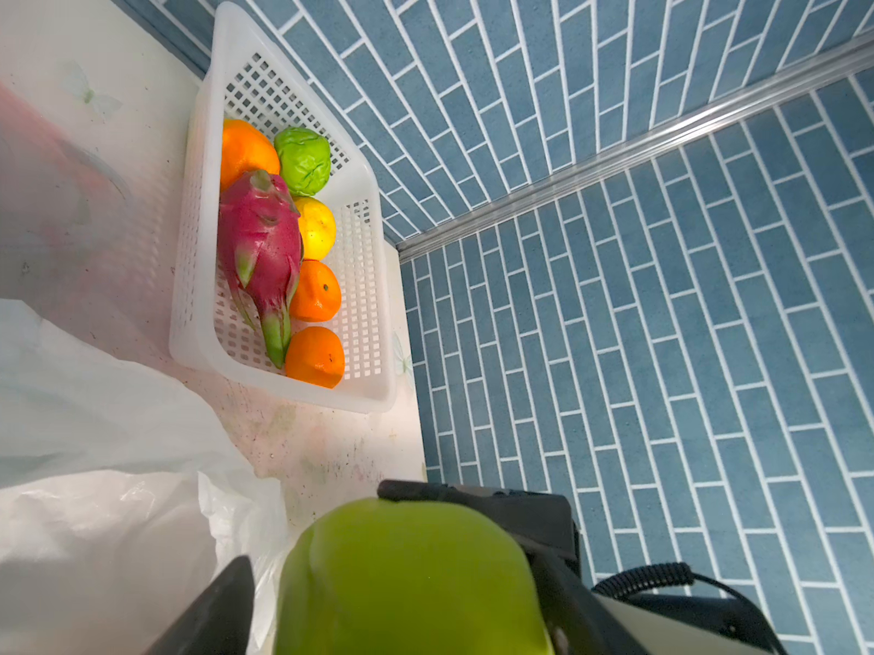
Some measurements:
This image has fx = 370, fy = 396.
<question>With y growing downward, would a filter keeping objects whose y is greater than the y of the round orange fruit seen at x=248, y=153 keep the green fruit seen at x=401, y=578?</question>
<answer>yes</answer>
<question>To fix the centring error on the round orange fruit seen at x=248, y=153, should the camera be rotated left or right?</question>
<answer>left</answer>
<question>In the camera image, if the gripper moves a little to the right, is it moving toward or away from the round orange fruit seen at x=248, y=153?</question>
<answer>away from</answer>
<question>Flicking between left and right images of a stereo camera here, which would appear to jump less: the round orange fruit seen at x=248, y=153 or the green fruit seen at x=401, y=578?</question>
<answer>the round orange fruit</answer>
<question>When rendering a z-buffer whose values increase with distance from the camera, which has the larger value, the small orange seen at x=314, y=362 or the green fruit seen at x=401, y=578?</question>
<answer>the small orange</answer>
